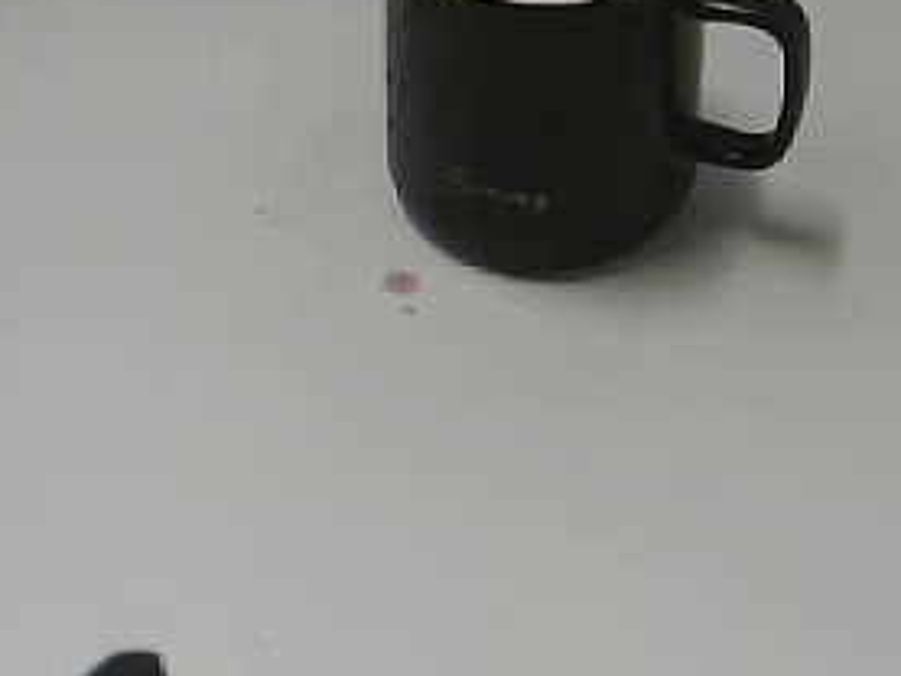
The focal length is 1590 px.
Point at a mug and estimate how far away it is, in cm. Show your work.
Position in the image: (544, 63)
Endpoints: (385, 55), (811, 55)
Apparent size = 811 - 385 = 426 px
True size ≈ 11.0 cm
Depth = focal length × true size / apparent size = 1590 × 11.0 / 426 = 41.1 cm
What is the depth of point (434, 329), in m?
0.432
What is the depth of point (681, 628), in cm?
37.7
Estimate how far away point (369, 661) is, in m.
0.368
